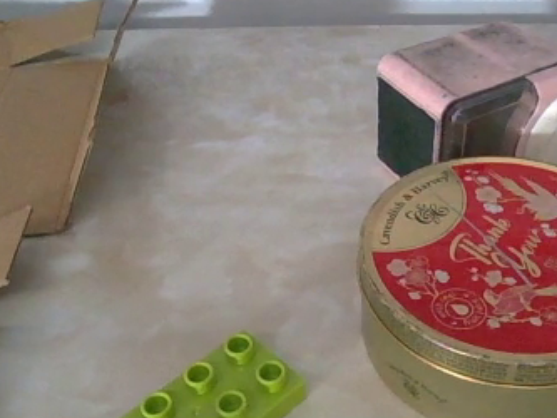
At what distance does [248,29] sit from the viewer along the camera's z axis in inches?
17.04

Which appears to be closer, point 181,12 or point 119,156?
point 119,156

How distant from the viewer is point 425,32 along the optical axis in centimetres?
41.4

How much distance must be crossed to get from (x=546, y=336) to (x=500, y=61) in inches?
5.12

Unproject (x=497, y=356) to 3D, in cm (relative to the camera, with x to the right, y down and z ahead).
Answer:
(6.0, 4.0, 17.2)

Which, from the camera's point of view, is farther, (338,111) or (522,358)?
(338,111)

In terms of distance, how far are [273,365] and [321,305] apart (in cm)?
4.4

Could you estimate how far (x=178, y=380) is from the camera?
213 mm

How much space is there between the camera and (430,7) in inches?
17.25

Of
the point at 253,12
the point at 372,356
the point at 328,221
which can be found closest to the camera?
the point at 372,356

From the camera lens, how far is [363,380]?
0.711ft

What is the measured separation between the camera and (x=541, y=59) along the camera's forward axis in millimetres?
260

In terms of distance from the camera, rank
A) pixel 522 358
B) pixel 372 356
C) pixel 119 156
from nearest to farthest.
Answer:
pixel 522 358
pixel 372 356
pixel 119 156

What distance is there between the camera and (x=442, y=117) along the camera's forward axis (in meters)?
0.244

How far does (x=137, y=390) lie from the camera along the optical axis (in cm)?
22.3

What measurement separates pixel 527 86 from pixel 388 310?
11.6 centimetres

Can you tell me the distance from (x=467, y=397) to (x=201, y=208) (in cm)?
15.3

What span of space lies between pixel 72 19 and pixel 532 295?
0.335 meters

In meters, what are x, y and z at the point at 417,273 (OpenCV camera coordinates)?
(0.043, 0.020, 0.199)

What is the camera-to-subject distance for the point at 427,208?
0.729 ft

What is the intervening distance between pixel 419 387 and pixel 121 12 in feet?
1.160

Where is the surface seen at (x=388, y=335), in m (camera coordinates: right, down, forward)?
(0.034, 0.039, 0.197)

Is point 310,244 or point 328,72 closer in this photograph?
point 310,244
